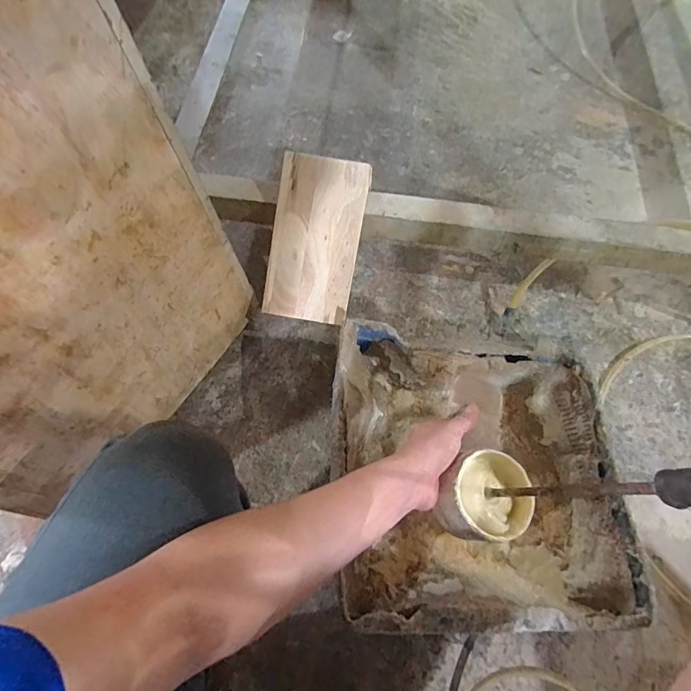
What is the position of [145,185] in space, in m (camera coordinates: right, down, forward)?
(-0.190, -0.152, 0.416)

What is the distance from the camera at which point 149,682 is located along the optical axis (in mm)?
237

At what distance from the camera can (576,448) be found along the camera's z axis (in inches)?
24.88

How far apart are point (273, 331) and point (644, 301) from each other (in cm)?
68.9

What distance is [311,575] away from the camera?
0.315 m

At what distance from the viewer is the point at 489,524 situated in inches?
14.81

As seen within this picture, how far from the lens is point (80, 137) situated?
0.340m

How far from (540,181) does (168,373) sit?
0.832m

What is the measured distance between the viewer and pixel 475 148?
3.183 feet

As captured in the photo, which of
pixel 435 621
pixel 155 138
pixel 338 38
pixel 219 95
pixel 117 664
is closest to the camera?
pixel 117 664

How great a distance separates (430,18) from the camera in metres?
1.153

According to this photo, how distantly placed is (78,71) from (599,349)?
2.677 ft

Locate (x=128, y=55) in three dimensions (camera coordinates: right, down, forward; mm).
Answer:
(-169, -226, 341)

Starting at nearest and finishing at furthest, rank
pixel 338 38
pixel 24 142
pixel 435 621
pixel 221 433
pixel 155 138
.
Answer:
1. pixel 24 142
2. pixel 155 138
3. pixel 435 621
4. pixel 221 433
5. pixel 338 38

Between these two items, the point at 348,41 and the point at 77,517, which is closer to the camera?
the point at 77,517

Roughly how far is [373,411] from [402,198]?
33.5 centimetres

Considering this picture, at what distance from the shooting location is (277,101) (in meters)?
1.027

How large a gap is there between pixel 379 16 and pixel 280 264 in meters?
0.905

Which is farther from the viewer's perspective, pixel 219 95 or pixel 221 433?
pixel 219 95

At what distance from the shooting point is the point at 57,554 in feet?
1.011

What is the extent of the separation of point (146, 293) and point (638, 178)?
3.297ft

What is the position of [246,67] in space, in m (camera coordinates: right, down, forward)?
(-0.240, -0.670, 1.057)

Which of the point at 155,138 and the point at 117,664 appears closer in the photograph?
the point at 117,664
